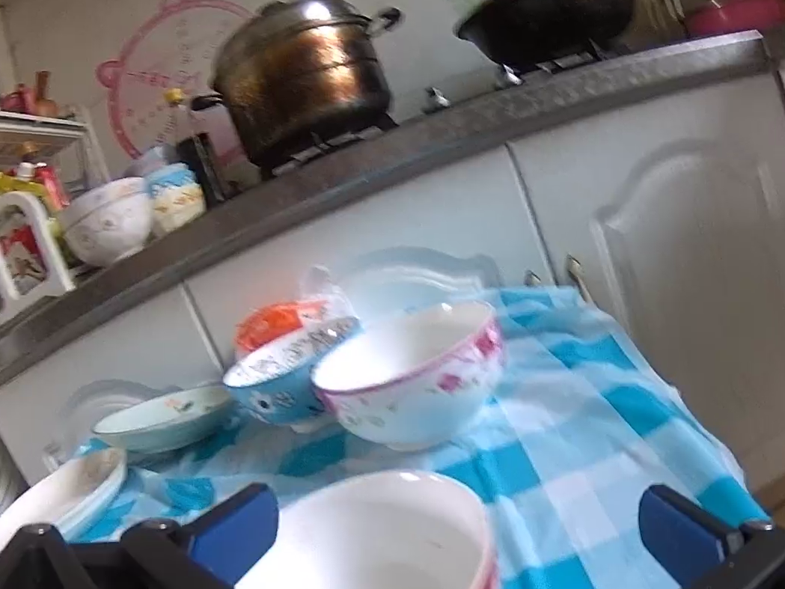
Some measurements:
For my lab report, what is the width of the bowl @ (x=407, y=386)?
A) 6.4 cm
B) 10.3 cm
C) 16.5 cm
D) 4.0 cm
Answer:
B) 10.3 cm
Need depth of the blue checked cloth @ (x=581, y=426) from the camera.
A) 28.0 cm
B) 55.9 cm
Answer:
A) 28.0 cm
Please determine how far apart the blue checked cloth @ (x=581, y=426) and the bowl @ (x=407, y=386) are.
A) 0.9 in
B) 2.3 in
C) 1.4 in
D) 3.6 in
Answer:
D) 3.6 in
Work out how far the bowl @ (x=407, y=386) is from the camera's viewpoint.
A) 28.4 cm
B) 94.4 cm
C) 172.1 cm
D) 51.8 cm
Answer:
A) 28.4 cm
